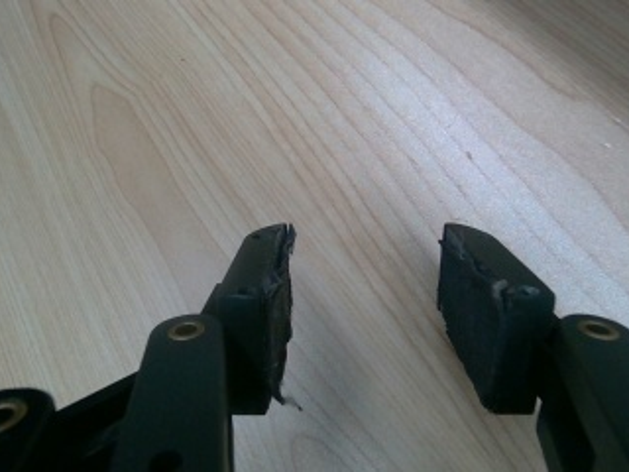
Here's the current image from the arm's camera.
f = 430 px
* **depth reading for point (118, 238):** 0.172 m
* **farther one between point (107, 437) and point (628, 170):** point (628, 170)
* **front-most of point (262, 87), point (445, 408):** point (445, 408)
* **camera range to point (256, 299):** 0.073 m
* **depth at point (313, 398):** 0.131 m
